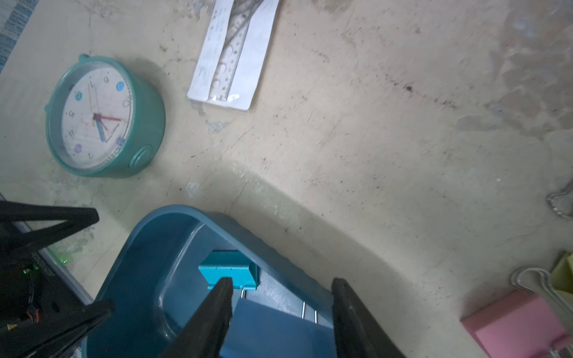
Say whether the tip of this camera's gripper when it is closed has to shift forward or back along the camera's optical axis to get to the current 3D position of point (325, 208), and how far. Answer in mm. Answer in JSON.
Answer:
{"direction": "forward", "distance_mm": 104}

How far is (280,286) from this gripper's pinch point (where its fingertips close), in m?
0.117

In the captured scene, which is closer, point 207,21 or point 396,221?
point 396,221

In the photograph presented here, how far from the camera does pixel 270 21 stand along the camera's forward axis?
0.717ft

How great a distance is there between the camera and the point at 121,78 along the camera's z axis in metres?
0.216

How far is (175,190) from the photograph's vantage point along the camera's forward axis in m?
0.234

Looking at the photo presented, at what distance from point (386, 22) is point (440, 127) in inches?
4.37

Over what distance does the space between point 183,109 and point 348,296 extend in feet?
0.811

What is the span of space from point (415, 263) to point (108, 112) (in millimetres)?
340

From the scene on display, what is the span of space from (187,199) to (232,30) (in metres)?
0.186

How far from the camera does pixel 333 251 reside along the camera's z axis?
7.65 inches

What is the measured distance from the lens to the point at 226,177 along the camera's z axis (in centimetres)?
22.2

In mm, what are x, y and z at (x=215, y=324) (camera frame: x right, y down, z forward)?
(-25, 50, 73)

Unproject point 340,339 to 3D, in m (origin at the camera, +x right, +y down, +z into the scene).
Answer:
(0.023, 0.062, 0.082)

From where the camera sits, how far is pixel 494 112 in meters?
0.176

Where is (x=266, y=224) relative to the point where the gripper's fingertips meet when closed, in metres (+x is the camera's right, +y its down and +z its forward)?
(-0.018, -0.005, 0.114)

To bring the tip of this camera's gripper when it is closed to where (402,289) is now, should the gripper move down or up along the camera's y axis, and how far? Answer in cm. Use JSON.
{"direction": "down", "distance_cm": 4.3}

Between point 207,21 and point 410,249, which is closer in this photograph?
point 410,249

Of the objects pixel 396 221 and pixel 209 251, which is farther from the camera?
pixel 209 251

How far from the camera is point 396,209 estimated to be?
0.186 m

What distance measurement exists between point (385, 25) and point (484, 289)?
0.241 metres

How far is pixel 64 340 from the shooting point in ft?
0.407

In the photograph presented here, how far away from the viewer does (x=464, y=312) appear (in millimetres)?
169

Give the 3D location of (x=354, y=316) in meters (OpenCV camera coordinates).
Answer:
(0.025, 0.046, 0.071)

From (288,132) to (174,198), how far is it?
0.492 ft
